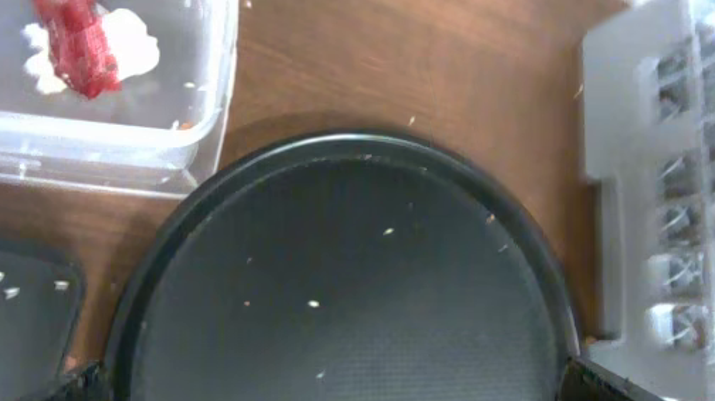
depth of pixel (x=602, y=53): 468 millimeters
pixel (x=143, y=29) depth from viewpoint: 288 millimeters
pixel (x=568, y=87) z distance from camera: 477 millimeters
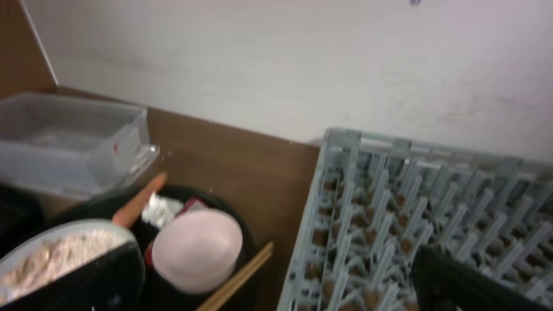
depth of pixel (x=478, y=116): 526 millimeters
pixel (x=444, y=55) depth from viewpoint: 498 millimeters
pixel (x=530, y=107) z distance from camera: 489 millimeters
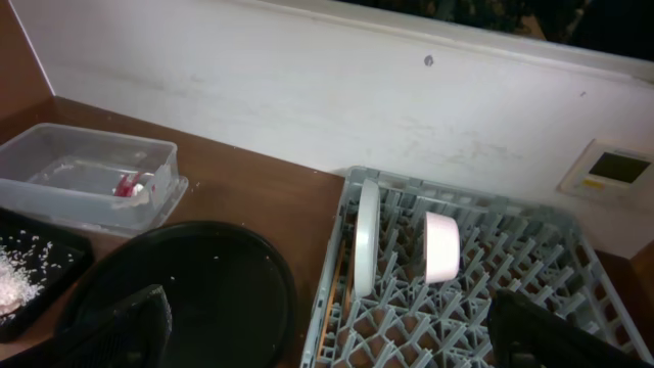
depth of pixel (x=472, y=170): 744 millimeters
pixel (x=381, y=340) depth from viewpoint: 533 millimeters
pixel (x=534, y=143) z distance from camera: 666 millimeters
